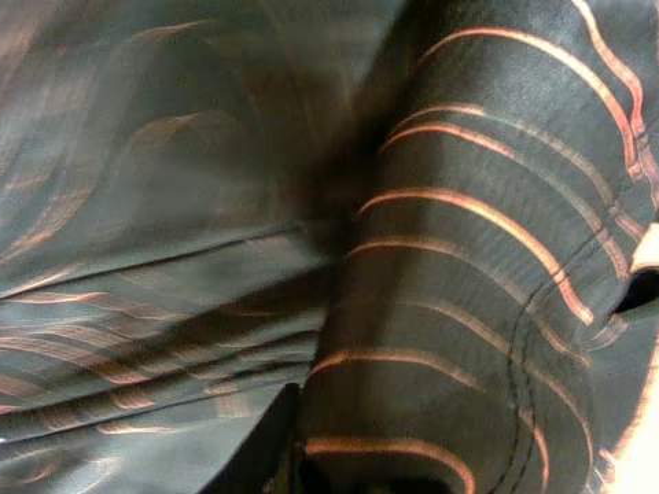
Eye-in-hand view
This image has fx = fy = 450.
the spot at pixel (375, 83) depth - 12.0 centimeters.
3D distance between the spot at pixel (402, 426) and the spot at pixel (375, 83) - 8.7 centimeters.
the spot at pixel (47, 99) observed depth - 10.5 centimeters.
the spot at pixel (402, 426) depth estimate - 7.5 centimeters.
